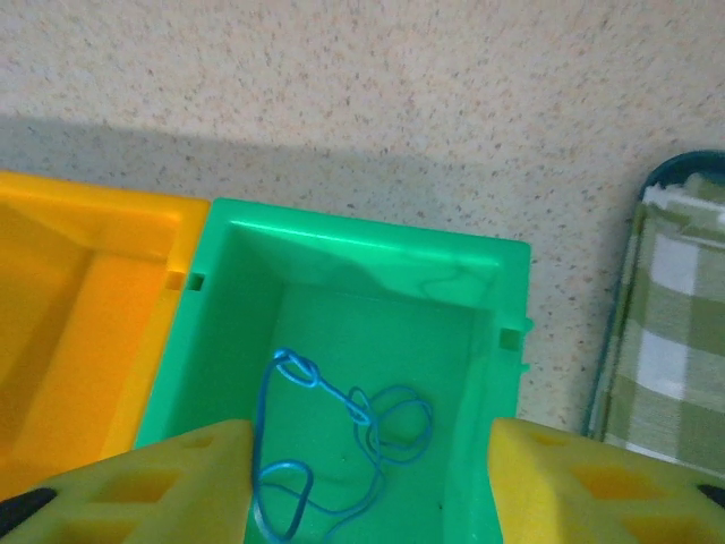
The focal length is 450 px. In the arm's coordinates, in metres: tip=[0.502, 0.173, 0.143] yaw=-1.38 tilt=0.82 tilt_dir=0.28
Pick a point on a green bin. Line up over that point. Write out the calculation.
Green bin: pixel (374, 255)
Going straight down, the gripper lands at: (397, 442)
Error right in the picture ≈ -0.004 m
Error up in the picture ≈ 0.066 m
Picture right, in the arm's axes = (cos(yaw), sin(yaw)) = (cos(-1.38), sin(-1.38)) = (0.190, -0.982)
Picture up, in the arm's axes = (-sin(yaw), cos(yaw)) = (0.982, 0.190)
Move = error right · picture right + error up · picture up = -0.004 · (0.190, -0.982) + 0.066 · (0.982, 0.190) = (0.064, 0.016) m
Goal = tip + move = (0.502, 0.173) + (0.064, 0.016) = (0.566, 0.189) m
Distance to move = √(0.064² + 0.016²) = 0.066 m
Lined up before moving (within 0.02 m)? 0.066 ≥ 0.02, so no
